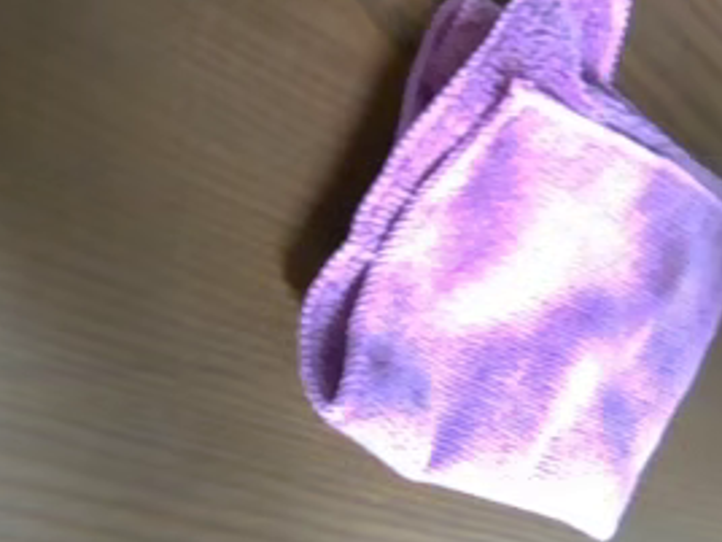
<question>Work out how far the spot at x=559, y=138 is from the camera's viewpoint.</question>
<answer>Around 0.225 metres.</answer>
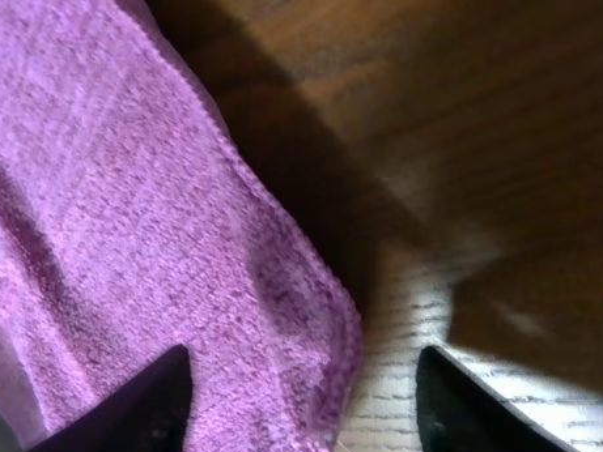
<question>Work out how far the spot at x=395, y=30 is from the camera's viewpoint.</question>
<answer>Around 0.093 metres.</answer>
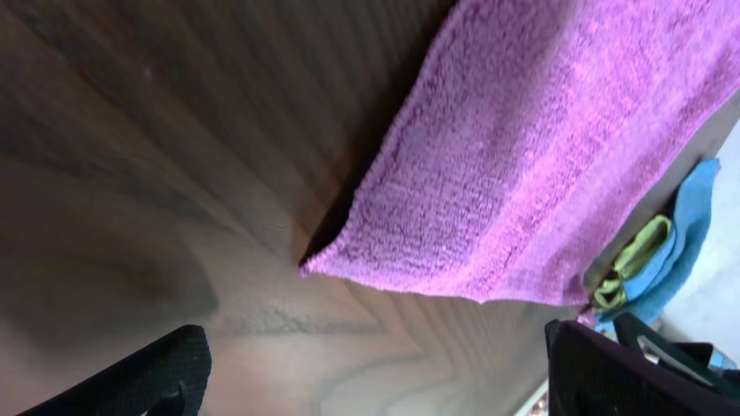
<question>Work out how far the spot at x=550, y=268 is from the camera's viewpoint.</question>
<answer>Around 0.274 metres.</answer>
